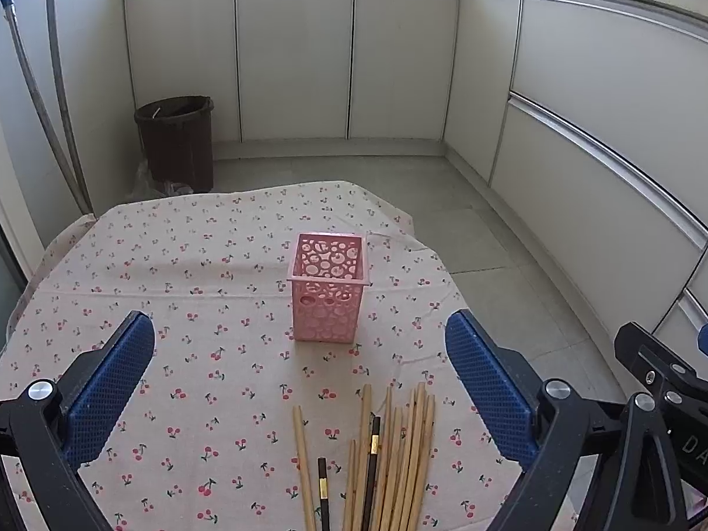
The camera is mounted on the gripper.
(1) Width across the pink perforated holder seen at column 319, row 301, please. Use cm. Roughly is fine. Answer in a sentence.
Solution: The physical width of the pink perforated holder seen at column 319, row 301 comes out to 7 cm.
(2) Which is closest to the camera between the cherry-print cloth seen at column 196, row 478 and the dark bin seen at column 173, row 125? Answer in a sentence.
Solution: Out of the cherry-print cloth seen at column 196, row 478 and the dark bin seen at column 173, row 125, closest to the camera is the cherry-print cloth.
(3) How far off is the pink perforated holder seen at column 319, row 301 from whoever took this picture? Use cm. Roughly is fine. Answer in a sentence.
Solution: The camera is separated from the pink perforated holder seen at column 319, row 301 by 34 cm.
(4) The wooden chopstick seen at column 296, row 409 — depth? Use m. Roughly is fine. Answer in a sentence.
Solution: From where the picture was taken, the wooden chopstick seen at column 296, row 409 is about 0.31 m away.
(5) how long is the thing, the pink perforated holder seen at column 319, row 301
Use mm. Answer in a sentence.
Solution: From one end to the other, the pink perforated holder seen at column 319, row 301 is roughly 119 mm.
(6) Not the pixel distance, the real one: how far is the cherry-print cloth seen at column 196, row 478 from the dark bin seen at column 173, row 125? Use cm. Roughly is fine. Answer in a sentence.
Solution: The vector from the cherry-print cloth seen at column 196, row 478 to the dark bin seen at column 173, row 125 has a length of 92 cm.
